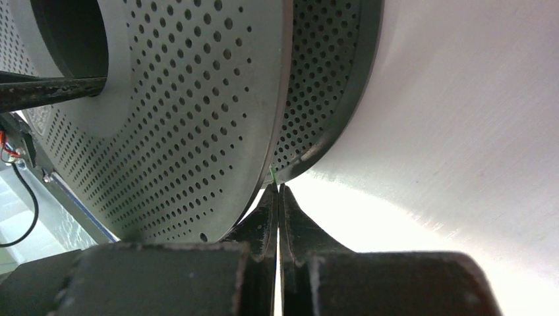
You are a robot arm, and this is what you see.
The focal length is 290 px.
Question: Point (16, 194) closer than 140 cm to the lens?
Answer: yes

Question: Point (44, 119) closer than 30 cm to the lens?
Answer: yes

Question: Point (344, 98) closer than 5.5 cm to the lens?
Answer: no

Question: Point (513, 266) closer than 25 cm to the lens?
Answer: yes

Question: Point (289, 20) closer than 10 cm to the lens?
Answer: yes

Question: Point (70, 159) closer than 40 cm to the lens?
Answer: yes

